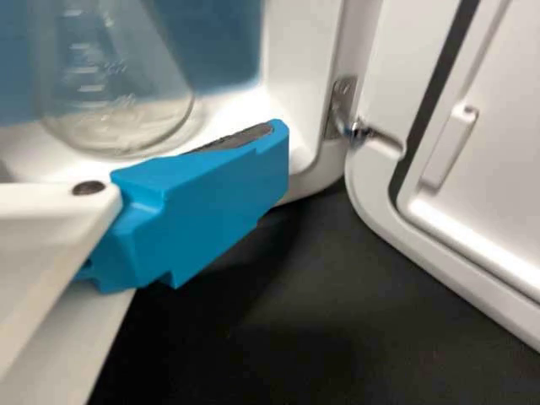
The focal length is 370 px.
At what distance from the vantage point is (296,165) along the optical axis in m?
0.179

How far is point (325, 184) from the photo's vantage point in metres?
0.193

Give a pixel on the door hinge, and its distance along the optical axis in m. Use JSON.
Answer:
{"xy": [345, 114], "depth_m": 0.165}

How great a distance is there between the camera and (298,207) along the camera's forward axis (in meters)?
0.192

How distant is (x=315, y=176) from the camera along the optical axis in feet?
0.609

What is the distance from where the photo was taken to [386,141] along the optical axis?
15.6 cm

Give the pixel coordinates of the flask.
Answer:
(110, 84)
